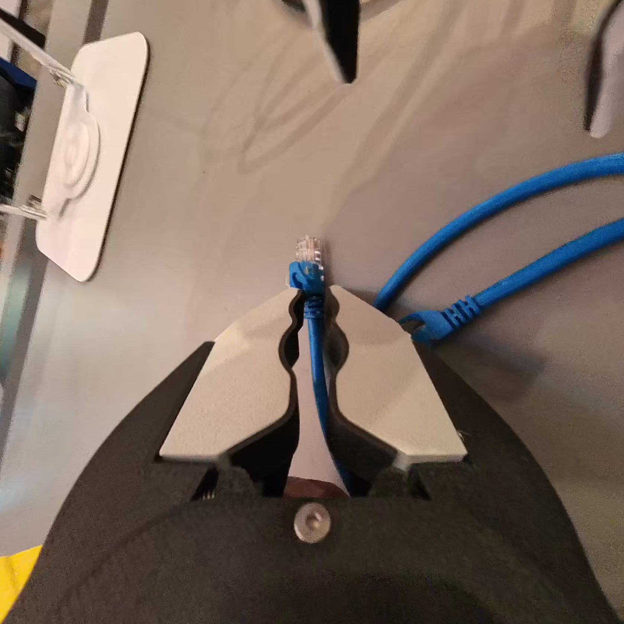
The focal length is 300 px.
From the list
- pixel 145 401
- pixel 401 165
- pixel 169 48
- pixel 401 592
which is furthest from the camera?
pixel 169 48

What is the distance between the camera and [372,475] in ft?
0.23

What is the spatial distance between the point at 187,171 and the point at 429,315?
199 mm

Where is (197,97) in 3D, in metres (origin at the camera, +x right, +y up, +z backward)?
(-0.082, 0.154, -0.217)

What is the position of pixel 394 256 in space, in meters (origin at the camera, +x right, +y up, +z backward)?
(0.036, 0.024, -0.131)

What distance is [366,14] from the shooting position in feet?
0.48

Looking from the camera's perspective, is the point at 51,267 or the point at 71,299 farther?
the point at 51,267

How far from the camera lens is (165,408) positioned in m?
0.07

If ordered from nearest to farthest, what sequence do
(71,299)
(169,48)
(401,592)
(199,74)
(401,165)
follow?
(401,592) < (401,165) < (199,74) < (169,48) < (71,299)

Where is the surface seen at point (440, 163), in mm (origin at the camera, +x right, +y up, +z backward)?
(53, 61, -123)

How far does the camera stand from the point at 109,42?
292 millimetres

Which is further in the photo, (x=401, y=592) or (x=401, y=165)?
(x=401, y=165)

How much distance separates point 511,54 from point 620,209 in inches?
2.77

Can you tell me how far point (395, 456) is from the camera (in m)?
0.06

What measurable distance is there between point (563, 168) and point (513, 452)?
93 millimetres

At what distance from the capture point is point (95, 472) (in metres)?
0.06

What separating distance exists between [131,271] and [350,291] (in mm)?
200

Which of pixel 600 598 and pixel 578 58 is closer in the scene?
pixel 600 598

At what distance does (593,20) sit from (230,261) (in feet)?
0.59

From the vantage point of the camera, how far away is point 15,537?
1.132 feet

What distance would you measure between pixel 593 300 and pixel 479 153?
66 mm

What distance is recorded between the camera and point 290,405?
0.07m

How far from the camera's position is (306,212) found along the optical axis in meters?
0.16
